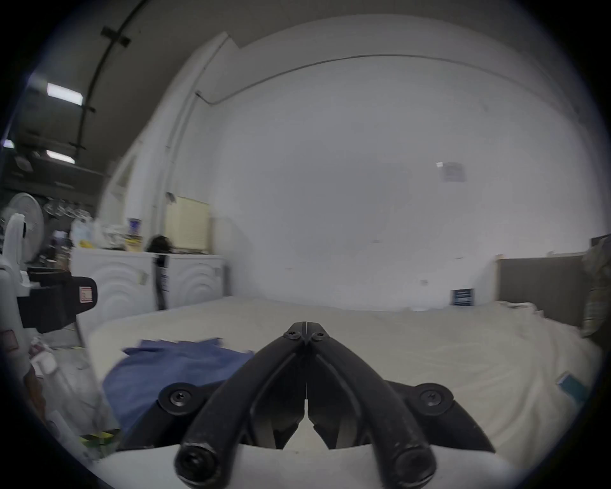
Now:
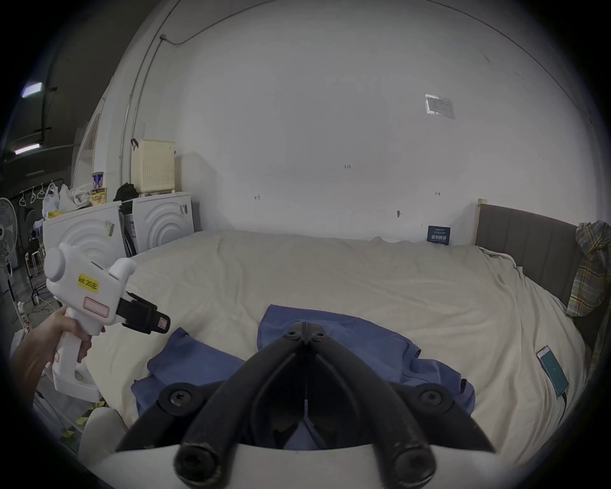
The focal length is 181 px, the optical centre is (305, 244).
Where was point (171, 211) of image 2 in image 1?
[204, 272]
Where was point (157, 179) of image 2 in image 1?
[190, 238]
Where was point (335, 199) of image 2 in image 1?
[365, 273]
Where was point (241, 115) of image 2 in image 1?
[275, 187]
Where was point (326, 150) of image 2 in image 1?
[356, 226]
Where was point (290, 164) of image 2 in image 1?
[322, 239]
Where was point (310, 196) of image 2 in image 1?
[340, 270]
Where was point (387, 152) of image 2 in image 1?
[410, 224]
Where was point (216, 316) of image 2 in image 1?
hidden
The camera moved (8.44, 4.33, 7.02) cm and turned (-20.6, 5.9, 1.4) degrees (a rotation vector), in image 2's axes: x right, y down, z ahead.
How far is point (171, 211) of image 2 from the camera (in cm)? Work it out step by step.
Same point in image 1: (204, 272)
Lens distortion: too large to triangulate
Estimated depth ≈ 109.9 cm
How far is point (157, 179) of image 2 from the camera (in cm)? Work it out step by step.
Same point in image 1: (190, 238)
Lens distortion: too large to triangulate
Estimated depth ≈ 110.2 cm
